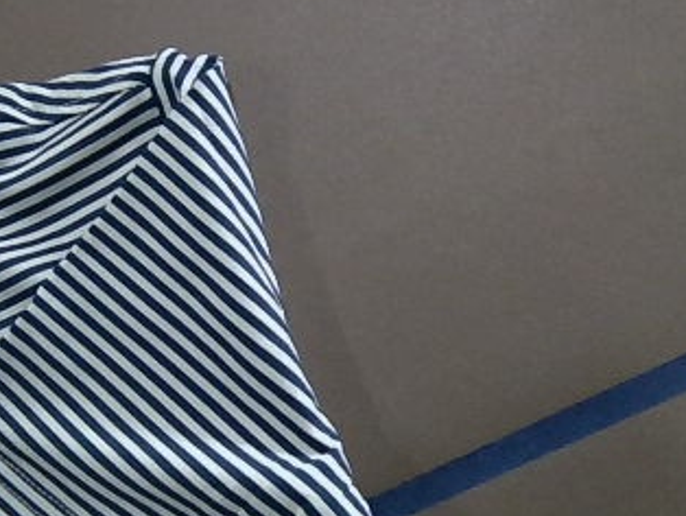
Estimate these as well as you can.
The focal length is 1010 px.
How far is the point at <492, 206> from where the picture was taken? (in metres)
0.326
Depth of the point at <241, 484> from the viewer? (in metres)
0.300
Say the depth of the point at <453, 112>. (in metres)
0.337
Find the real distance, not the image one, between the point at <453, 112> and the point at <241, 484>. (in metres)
0.137
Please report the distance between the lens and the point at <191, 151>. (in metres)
0.332
